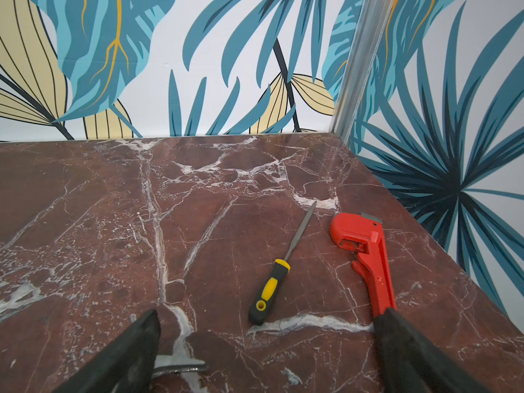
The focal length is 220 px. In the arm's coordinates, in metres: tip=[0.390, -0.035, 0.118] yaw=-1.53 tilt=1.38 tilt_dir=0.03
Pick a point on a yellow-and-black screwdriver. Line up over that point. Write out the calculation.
Yellow-and-black screwdriver: pixel (262, 305)
Where the gripper would land: (256, 391)
Offset right in the picture ≈ 0.001 m
Offset up in the picture ≈ 0.051 m
Picture right, in the arm's axes = (cos(yaw), sin(yaw)) = (cos(-1.53), sin(-1.53)) = (0.041, -0.999)
Picture up, in the arm's axes = (-sin(yaw), cos(yaw)) = (0.999, 0.041)
Move = offset right · picture right + offset up · picture up = 0.001 · (0.041, -0.999) + 0.051 · (0.999, 0.041) = (0.051, 0.001) m
Target = tip + move = (0.390, -0.035) + (0.051, 0.001) = (0.441, -0.034) m
Distance to move = √(0.051² + 0.001²) = 0.051 m
Lined up to begin with (within 0.02 m)? 0.051 ≥ 0.02, so no
